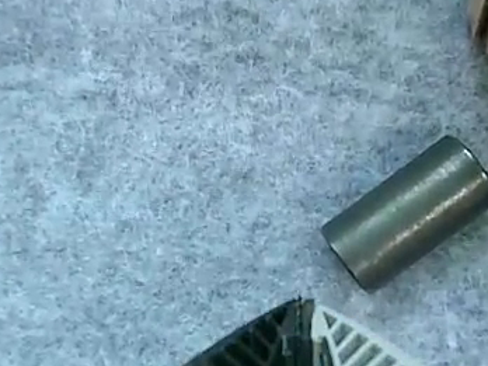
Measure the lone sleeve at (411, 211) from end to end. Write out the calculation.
True size ~ 3.3 cm
Endpoints: (343, 262), (478, 163)
Size in the image = sqrt((478 - 343)**2 + (262 - 163)**2) = 167 px
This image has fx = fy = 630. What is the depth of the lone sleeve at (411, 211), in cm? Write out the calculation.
Distance = focal length * true size / size in the image = 630 * 3.3 / 167 = 12.4 cm
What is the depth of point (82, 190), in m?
0.14
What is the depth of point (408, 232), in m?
0.12
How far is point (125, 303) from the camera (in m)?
0.14
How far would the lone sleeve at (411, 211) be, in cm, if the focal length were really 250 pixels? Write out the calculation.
Distance = focal length * true size / size in the image = 250 * 3.3 / 167 = 4.9 cm
